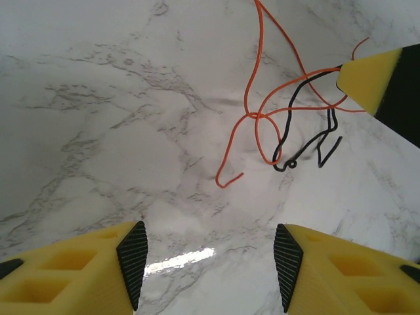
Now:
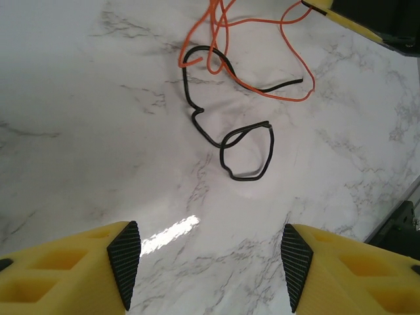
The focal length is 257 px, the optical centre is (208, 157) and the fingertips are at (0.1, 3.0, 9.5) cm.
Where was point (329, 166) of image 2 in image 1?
[374, 193]
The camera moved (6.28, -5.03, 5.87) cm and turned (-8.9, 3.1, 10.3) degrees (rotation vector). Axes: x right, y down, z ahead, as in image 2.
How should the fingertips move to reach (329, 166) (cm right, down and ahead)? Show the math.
In image 1: (374, 193)
Lens distortion: small
Without the rotation = (374, 193) rotated by (8.9, -3.1, -10.3) degrees = (355, 125)
Disparity in y = 125 - 166 = -41 px
Pixels from centre = 125 - 157 = -32 px
Depth = (focal length · move down - pixels from centre · move ahead) / disparity = (257 · (-5.03) - (-32) · 5.87) / (-41) = (-1292.71 - (-187.84)) / (-41) = -1104.87 / (-41) = 26.9 cm
Right of the camera = (x - centre x) · depth / focal length = (329 - 208) · 26.9 / 257 = 12.7 cm
Down from the camera = (y - centre y) · depth / focal length = (166 - 157) · 26.9 / 257 = 0.9 cm
Offset = (right, down, depth) - fingertips = (12.7, 0.9, 26.9) - (0.1, 3.0, 9.5) = (12.6, -2.1, 17.4) cm
Between the fingers? no
